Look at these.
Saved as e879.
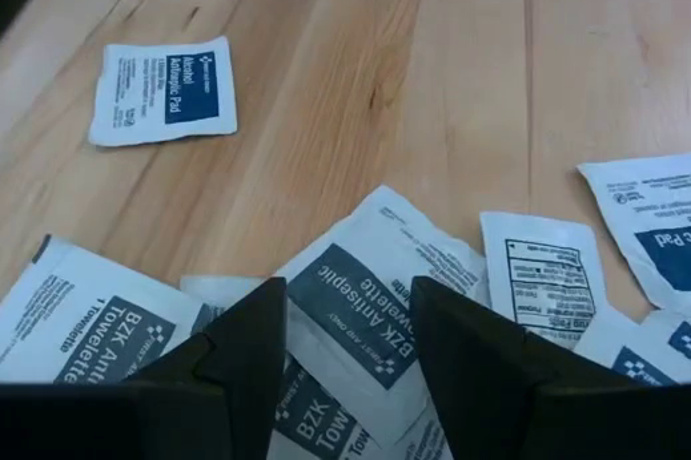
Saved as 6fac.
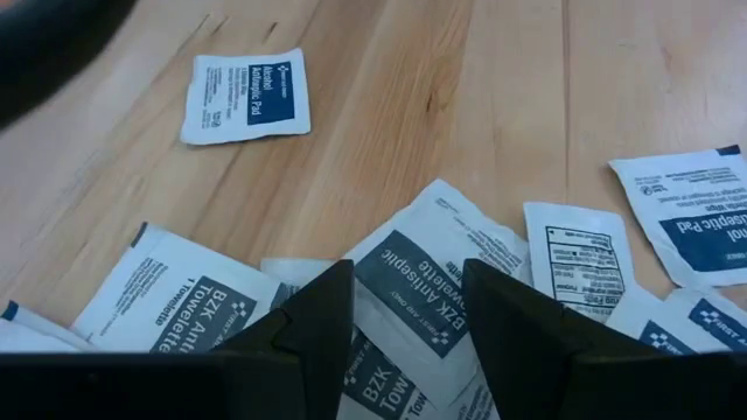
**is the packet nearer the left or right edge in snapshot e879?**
left

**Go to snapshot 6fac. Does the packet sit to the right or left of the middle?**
left

